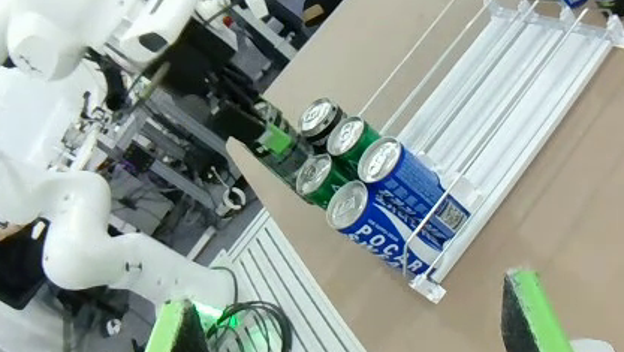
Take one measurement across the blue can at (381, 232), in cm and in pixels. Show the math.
Actual size ≈ 4.2 cm
Endpoints: (370, 249), (393, 214)
Apparent size = √((393 - 370)² + (249 - 214)²) = 42 px
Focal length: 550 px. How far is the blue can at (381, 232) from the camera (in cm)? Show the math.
Depth = focal length × actual size / apparent size = 550 × 4.2 / 42 = 55.0 cm
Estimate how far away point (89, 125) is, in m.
2.57
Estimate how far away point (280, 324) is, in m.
0.92
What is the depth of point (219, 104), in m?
0.53
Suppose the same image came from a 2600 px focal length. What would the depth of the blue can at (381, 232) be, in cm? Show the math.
Depth = focal length × actual size / apparent size = 2600 × 4.2 / 42 = 260.0 cm
